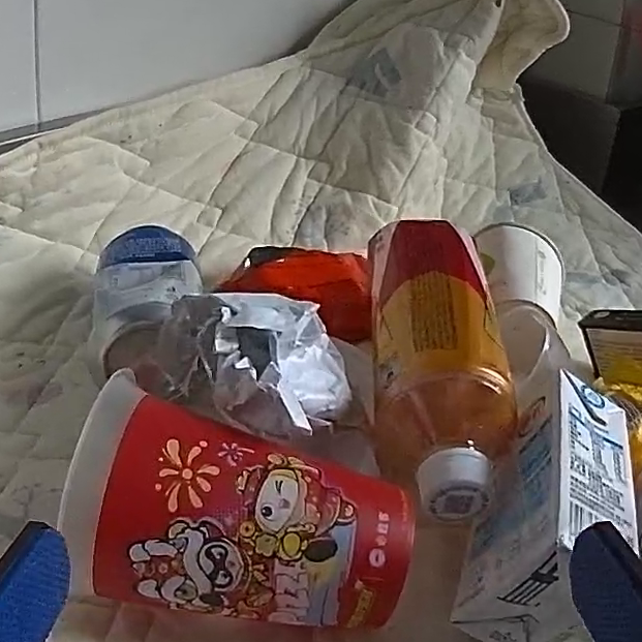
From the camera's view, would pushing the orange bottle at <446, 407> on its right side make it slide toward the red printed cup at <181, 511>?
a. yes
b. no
a
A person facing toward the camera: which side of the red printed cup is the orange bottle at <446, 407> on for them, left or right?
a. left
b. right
a
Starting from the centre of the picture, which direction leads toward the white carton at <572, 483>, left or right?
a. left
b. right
b
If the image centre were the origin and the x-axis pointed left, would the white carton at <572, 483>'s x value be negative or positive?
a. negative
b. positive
a
